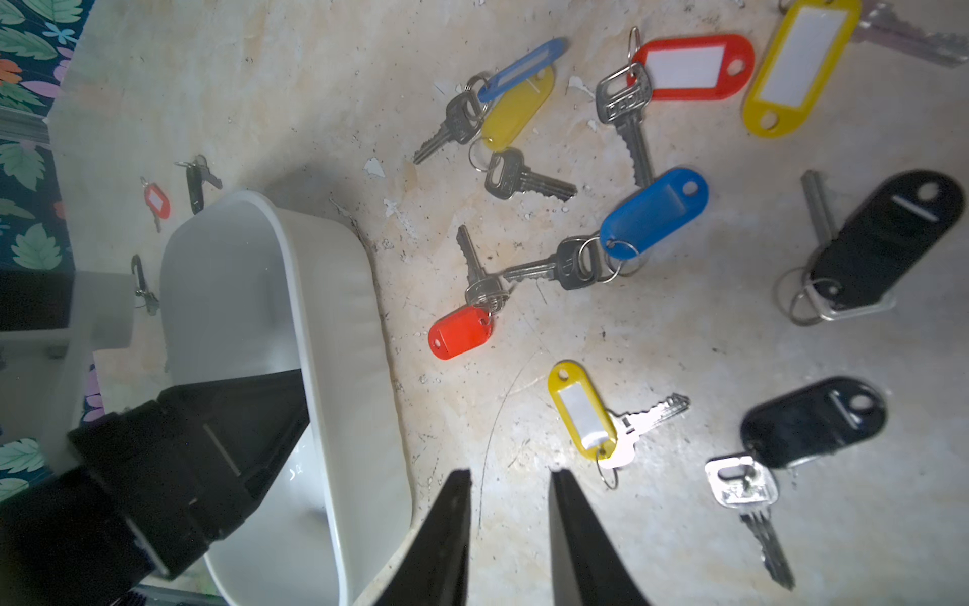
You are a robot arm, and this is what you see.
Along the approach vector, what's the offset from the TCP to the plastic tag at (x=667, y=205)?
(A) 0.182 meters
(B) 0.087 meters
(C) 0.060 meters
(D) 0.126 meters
(B)
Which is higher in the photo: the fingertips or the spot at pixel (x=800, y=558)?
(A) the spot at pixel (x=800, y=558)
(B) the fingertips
(B)
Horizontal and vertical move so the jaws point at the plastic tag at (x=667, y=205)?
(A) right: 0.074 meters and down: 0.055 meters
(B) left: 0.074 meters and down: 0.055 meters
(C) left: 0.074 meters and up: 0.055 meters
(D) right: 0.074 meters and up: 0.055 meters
(D)
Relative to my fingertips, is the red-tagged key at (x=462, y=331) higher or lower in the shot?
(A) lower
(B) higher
(B)
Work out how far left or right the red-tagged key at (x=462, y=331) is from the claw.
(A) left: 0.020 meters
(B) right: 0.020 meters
(A)
